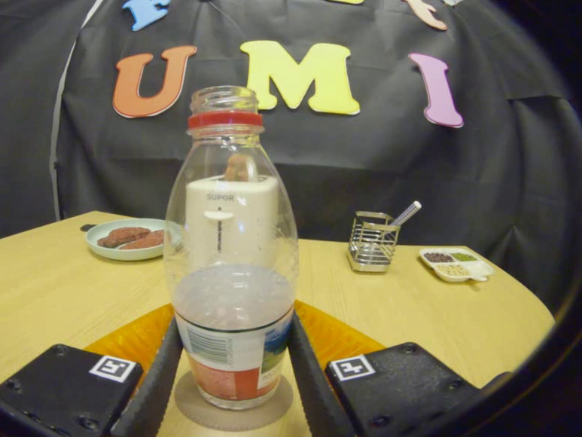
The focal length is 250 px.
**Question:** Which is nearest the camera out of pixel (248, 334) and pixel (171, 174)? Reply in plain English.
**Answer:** In the depth comparison of pixel (248, 334) and pixel (171, 174), the closer one is pixel (248, 334).

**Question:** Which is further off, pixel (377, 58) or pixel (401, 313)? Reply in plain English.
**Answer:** Looking at pixel (377, 58) and pixel (401, 313), the one further back is pixel (377, 58).

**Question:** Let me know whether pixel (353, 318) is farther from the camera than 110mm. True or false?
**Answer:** true

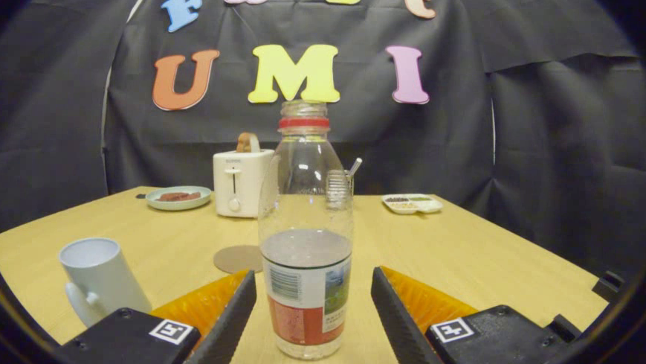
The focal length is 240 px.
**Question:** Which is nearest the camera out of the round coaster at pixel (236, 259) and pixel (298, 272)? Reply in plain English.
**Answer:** In the depth comparison of the round coaster at pixel (236, 259) and pixel (298, 272), the closer one is pixel (298, 272).

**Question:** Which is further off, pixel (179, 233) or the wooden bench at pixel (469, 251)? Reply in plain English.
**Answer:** Looking at pixel (179, 233) and the wooden bench at pixel (469, 251), the one further back is pixel (179, 233).

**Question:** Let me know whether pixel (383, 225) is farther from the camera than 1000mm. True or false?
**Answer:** false

